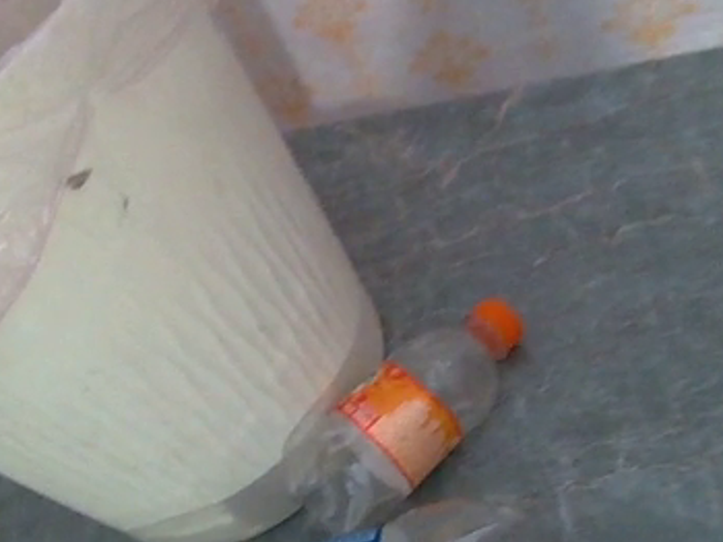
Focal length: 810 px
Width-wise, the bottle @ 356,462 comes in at 5.4 cm.
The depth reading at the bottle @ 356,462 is 40.5 cm.
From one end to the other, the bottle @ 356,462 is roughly 15.5 cm.
